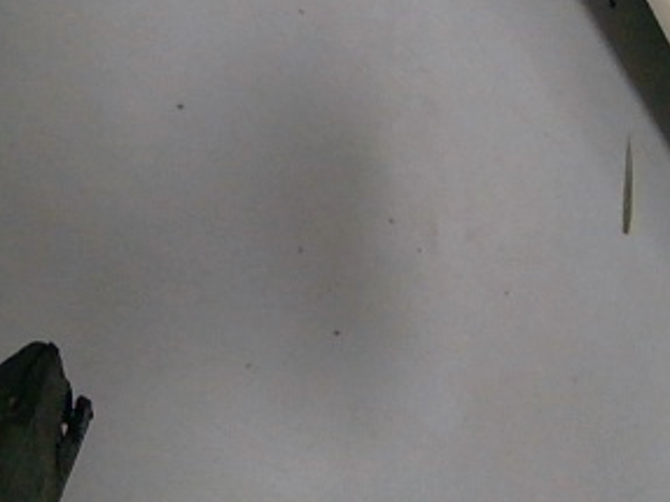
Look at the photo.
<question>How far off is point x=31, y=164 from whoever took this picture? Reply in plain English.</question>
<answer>Estimated at 124 mm.</answer>
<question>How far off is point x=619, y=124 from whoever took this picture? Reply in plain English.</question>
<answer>Estimated at 284 mm.</answer>
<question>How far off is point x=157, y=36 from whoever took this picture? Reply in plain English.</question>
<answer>Estimated at 142 mm.</answer>
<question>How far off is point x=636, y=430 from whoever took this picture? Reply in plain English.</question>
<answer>Estimated at 285 mm.</answer>
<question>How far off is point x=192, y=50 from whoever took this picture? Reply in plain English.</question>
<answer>Estimated at 147 mm.</answer>
